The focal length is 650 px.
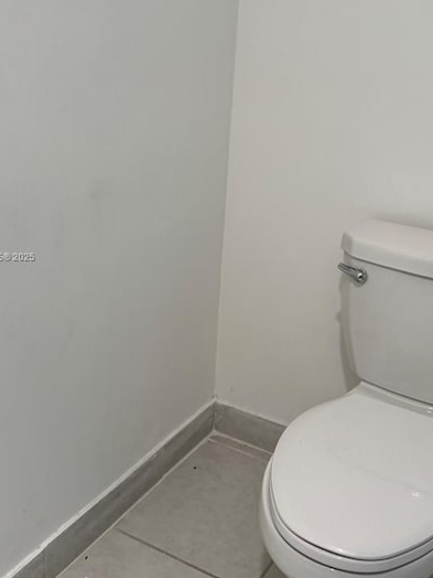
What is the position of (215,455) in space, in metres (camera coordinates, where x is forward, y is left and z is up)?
(1.84, 0.00, -0.46)

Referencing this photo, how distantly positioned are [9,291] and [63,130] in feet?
0.98

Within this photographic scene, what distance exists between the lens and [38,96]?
1.08 metres

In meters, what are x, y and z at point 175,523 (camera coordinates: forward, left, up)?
(1.59, 0.10, -0.56)

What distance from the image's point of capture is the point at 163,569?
57.2 inches

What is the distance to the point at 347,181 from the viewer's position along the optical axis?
154cm

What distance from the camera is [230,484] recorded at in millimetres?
1728

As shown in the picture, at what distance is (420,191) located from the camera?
1462 mm

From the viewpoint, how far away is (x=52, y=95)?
1.11 metres

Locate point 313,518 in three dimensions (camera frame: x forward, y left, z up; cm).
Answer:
(104, -15, -36)

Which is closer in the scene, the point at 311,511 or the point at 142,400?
the point at 311,511

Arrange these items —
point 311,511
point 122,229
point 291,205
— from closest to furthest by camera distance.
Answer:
1. point 311,511
2. point 122,229
3. point 291,205

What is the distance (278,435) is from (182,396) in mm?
300

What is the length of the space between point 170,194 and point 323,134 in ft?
1.31

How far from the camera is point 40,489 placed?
133 centimetres

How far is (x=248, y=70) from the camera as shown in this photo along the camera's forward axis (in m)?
1.60

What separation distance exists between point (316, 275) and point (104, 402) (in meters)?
0.61

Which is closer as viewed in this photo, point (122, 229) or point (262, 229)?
point (122, 229)

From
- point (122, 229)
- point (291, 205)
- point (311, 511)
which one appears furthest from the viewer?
point (291, 205)

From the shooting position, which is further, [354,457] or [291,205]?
[291,205]

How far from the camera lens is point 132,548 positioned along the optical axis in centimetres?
150

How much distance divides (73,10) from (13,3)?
130mm

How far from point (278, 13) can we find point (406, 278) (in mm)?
716
